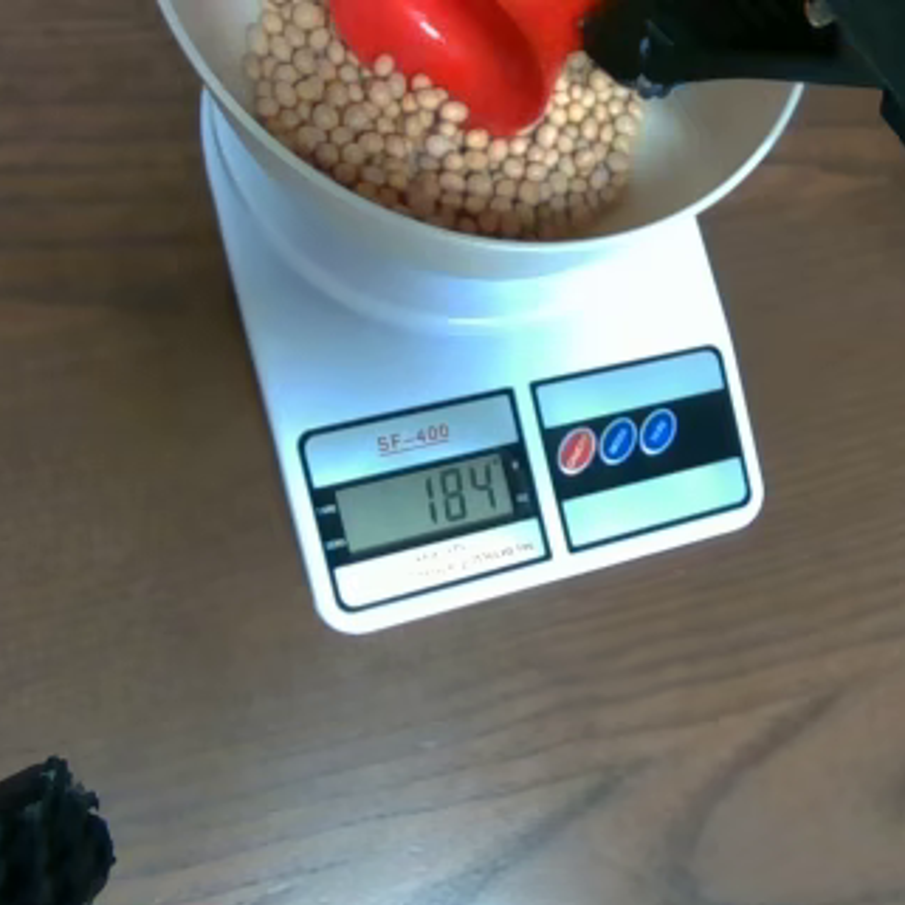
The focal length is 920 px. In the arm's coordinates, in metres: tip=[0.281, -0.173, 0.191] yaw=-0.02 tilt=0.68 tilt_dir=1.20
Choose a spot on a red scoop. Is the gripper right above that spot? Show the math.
Red scoop: pixel (491, 46)
Spot straight below the gripper: (369, 724)
Gap right in the picture ≈ 0.016 m
Gap up in the picture ≈ 0.178 m
Picture right, in the arm's axes = (cos(yaw), sin(yaw)) = (cos(-0.02), sin(-0.02)) = (1.000, -0.020)
Picture up, in the arm's axes = (-sin(yaw), cos(yaw)) = (0.020, 1.000)
Move = gap right × picture right + gap up × picture up = 0.016 × (1.000, -0.020) + 0.178 × (0.020, 1.000) = (0.020, 0.178) m
Target = tip + move = (0.281, -0.173) + (0.020, 0.178) = (0.301, 0.005) m
Length of the move = √(0.020² + 0.178²) = 0.179 m
Lined up (within 0.02 m)? 0.179 ≥ 0.02, so no
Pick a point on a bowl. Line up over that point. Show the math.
Bowl: pixel (711, 128)
Spot straight below the gripper: (369, 724)
Gap right in the picture ≈ 0.077 m
Gap up in the picture ≈ 0.163 m
Picture right, in the arm's axes = (cos(yaw), sin(yaw)) = (cos(-0.02), sin(-0.02)) = (1.000, -0.020)
Picture up, in the arm's axes = (-sin(yaw), cos(yaw)) = (0.020, 1.000)
Move = gap right × picture right + gap up × picture up = 0.077 × (1.000, -0.020) + 0.163 × (0.020, 1.000) = (0.080, 0.161) m
Target = tip + move = (0.281, -0.173) + (0.080, 0.161) = (0.361, -0.012) m
Length of the move = √(0.080² + 0.161²) = 0.180 m
Lined up before the move (within 0.02 m)? 0.180 ≥ 0.02, so no
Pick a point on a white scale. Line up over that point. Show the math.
White scale: pixel (511, 424)
Spot straight below the gripper: (369, 724)
Gap right in the picture ≈ 0.037 m
Gap up in the picture ≈ 0.092 m
Picture right, in the arm's axes = (cos(yaw), sin(yaw)) = (cos(-0.02), sin(-0.02)) = (1.000, -0.020)
Picture up, in the arm's axes = (-sin(yaw), cos(yaw)) = (0.020, 1.000)
Move = gap right × picture right + gap up × picture up = 0.037 × (1.000, -0.020) + 0.092 × (0.020, 1.000) = (0.039, 0.091) m
Target = tip + move = (0.281, -0.173) + (0.039, 0.091) = (0.320, -0.082) m
Length of the move = √(0.039² + 0.091²) = 0.099 m
Lined up before the move (within 0.02 m)? 0.099 ≥ 0.02, so no
